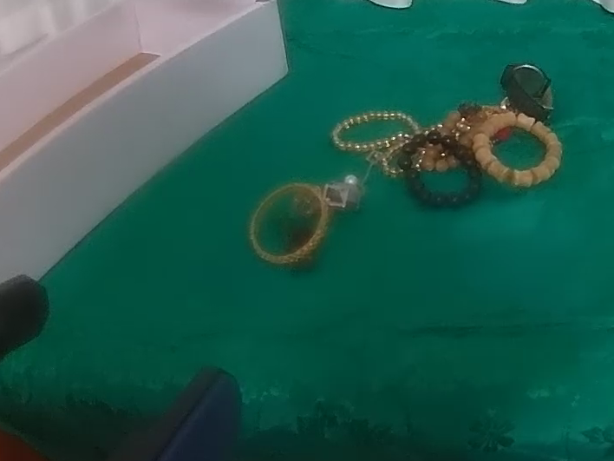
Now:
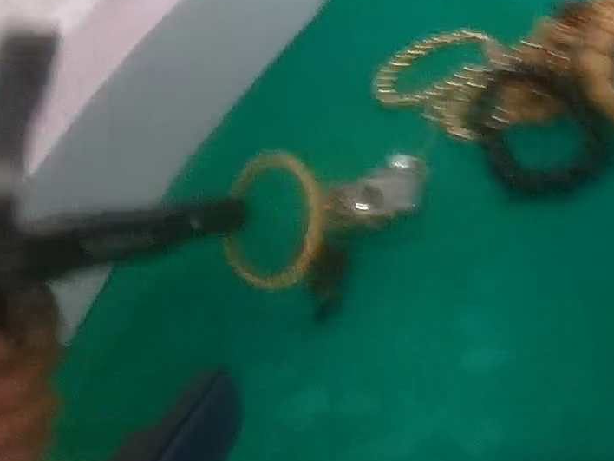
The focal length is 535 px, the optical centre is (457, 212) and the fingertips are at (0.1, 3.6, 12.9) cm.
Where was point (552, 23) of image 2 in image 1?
[457, 116]
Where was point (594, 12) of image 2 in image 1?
[482, 112]
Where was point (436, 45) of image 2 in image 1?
[377, 117]
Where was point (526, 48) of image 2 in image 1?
[440, 128]
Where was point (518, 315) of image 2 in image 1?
[423, 265]
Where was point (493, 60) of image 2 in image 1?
[417, 132]
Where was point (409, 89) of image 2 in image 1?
[358, 141]
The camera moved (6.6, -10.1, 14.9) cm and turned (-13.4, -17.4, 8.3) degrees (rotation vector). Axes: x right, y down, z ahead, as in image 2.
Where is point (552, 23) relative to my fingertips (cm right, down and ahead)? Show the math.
Match in image 1: (457, 116)
Lens distortion: too large to triangulate
Depth by eye: about 29.1 cm
Right of the camera: about 5.5 cm
Down from the camera: about -10.9 cm
Offset = (right, down, depth) - fingertips = (5.5, -10.9, 29.1) - (0.1, 3.6, 12.9) = (5.4, -14.5, 16.2) cm
Would the fingertips close on that exact spot? no
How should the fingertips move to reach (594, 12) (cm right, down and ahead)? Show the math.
Match in image 1: (482, 112)
Lens distortion: too large to triangulate
Depth by eye: about 29.2 cm
Right of the camera: about 8.1 cm
Down from the camera: about -11.8 cm
Offset = (right, down, depth) - fingertips = (8.1, -11.8, 29.2) - (0.1, 3.6, 12.9) = (8.0, -15.4, 16.3) cm
Would the fingertips close on that exact spot? no
